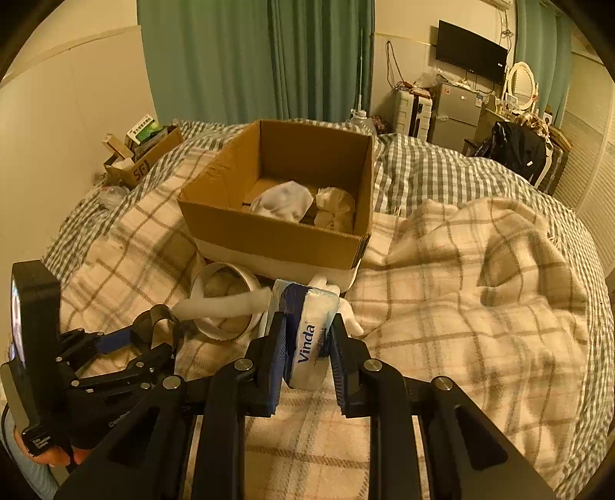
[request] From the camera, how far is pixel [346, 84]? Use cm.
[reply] That's 177.0 cm.
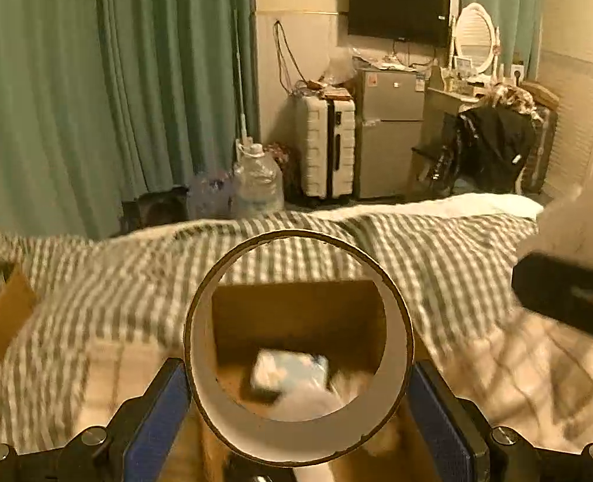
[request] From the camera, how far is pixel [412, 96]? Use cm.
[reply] That's 191.7 cm.
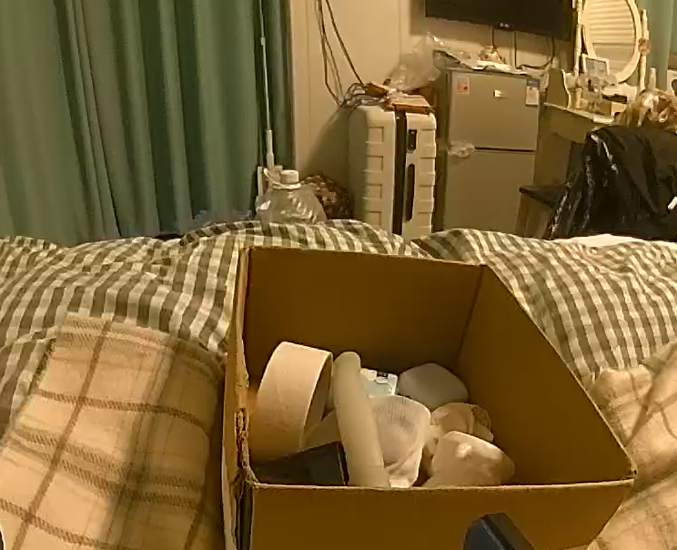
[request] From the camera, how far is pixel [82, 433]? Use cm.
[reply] That's 29.4 cm.
